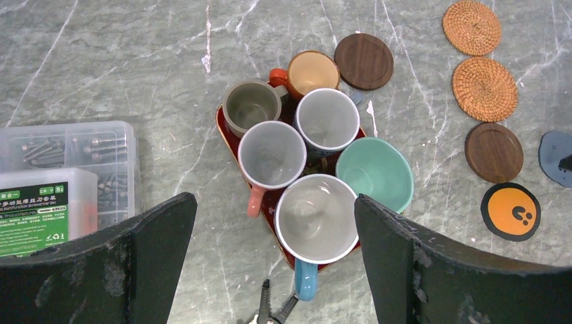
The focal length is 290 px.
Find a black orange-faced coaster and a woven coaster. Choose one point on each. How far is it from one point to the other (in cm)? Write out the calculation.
Black orange-faced coaster: at (509, 205), depth ≈ 41.0 cm
Woven coaster: at (485, 92), depth ≈ 44.0 cm
Gap in the image plane ≈ 16.8 cm
Depth gap = 44.0 − 41.0 = 3.0 cm
Distance = √(gap in the image plane² + depth gap²) = √(16.8² + 3.0²) = 17.1 cm
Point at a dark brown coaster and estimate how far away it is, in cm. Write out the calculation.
Position in the image: (362, 57)
Opposite edges: (353, 34), (376, 88)
Size in pixels = √((376 − 353)² + (88 − 34)²) = 59 px
Real size ≈ 8.9 cm
Distance = focal length × real size ÷ size in pixels = 290 × 8.9 ÷ 59 = 43.7 cm
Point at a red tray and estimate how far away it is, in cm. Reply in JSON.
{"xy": [322, 167], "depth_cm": 38.3}
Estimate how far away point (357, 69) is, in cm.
41.8
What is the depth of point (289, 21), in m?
0.43
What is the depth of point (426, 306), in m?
0.07
